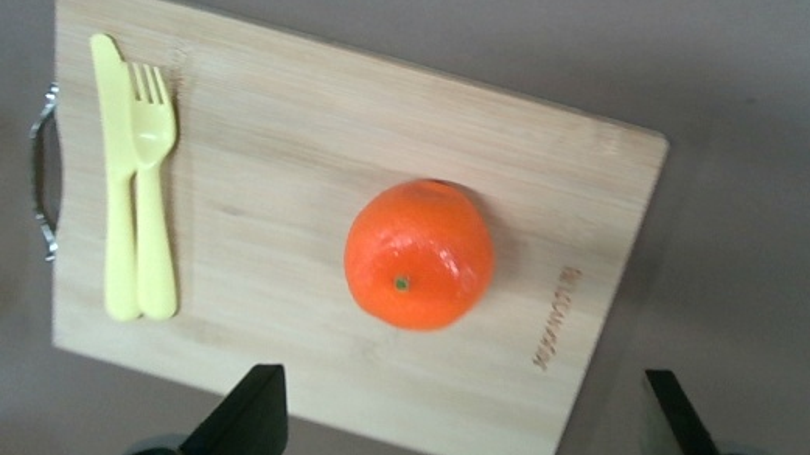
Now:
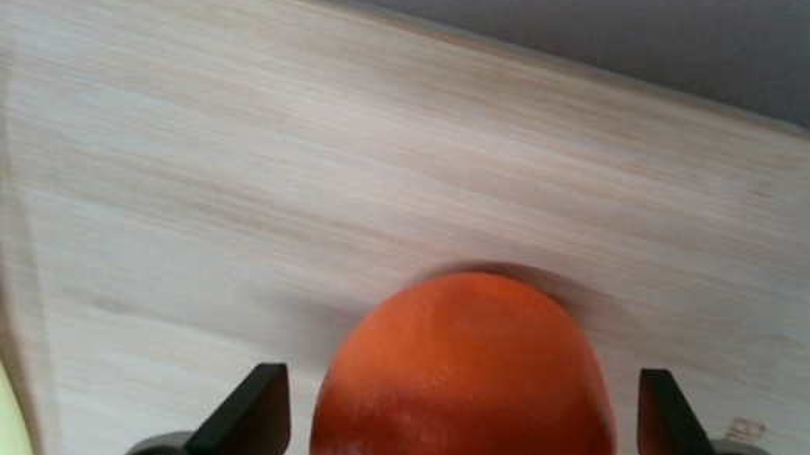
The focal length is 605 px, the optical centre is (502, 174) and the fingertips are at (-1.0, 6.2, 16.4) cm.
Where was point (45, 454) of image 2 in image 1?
[182, 306]
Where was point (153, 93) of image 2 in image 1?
[266, 94]
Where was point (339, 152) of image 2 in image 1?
[358, 123]
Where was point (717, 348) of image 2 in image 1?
[550, 225]
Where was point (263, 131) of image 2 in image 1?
[320, 113]
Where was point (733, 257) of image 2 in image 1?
[552, 174]
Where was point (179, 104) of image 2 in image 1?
[279, 100]
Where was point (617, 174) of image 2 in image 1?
[492, 132]
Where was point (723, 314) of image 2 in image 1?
[551, 206]
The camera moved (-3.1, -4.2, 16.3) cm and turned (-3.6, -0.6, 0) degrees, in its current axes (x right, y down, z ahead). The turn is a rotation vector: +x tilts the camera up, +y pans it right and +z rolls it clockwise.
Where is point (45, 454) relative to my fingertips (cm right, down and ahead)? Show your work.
In image 1: (182, 306)
Lens distortion: small
Corrected for the turn = (182, 306) rotated by (3.6, 0.6, 0) degrees = (194, 266)
Disparity in y = 266 - 454 = -188 px
Pixels from centre = 266 - 174 = 92 px
Depth = (focal length · move down - pixels from centre · move ahead) / disparity = (605 · (-4.2) - 92 · 16.3) / (-188) = (-2541 - 1499.6) / (-188) = -4040.6 / (-188) = 21.5 cm
Right of the camera ≈ -16.4 cm
Down from the camera ≈ 10.1 cm
Offset = (right, down, depth) - fingertips = (-16.4, 10.1, 21.5) - (-1.0, 6.2, 16.4) = (-15.4, 3.9, 5.1) cm
Between the fingers? no
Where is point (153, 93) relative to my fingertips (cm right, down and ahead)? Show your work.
In image 1: (266, 94)
Lens distortion: small
Corrected for the turn = (266, 94) rotated by (3.6, 0.6, 0) degrees = (271, 55)
Disparity in x = 271 - 153 = 118 px
Pixels from centre = 271 - 502 = -231 px
Depth = (focal length · move right - pixels from centre · move ahead) / disparity = (605 · (-3.1) - (-231) · 16.3) / 118 = (-1875.5 - (-3765.3)) / 118 = 1889.8 / 118 = 16.0 cm
Right of the camera = (x - centre x) · depth / focal length = (153 - 502) · 16.0 / 605 = -9.2 cm
Down from the camera = (y - centre y) · depth / focal length = (93 - 174) · 16.0 / 605 = -2.1 cm
Offset = (right, down, depth) - fingertips = (-9.2, -2.1, 16.0) - (-1.0, 6.2, 16.4) = (-8.2, -8.3, -0.4) cm
Between the fingers? no
